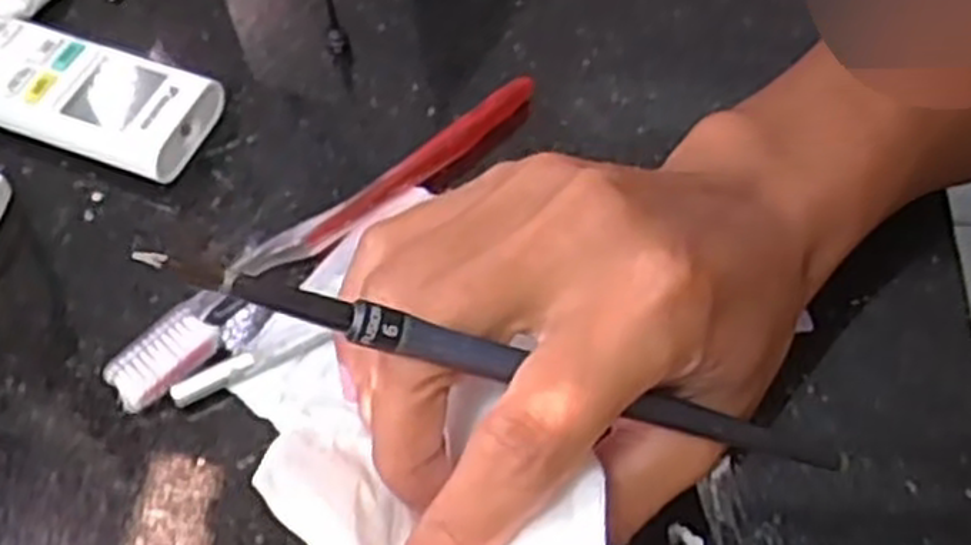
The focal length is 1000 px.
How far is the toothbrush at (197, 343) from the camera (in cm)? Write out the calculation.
Edges: (118, 395), (531, 80)
Real span across the line of sight ≈ 18.9 cm
Apparent span = sqrt((531 - 118)^2 + (395 - 80)^2) = 519 px
Depth = focal length * real span / apparent span = 1000 * 18.9 / 519 = 36.4 cm
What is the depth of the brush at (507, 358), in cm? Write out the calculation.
Edges: (131, 256), (843, 461)
Real span across the line of sight ≈ 15.6 cm
Apparent span = sqrt((843 - 131)^2 + (461 - 256)^2) = 741 px
Depth = focal length * real span / apparent span = 1000 * 15.6 / 741 = 21.1 cm
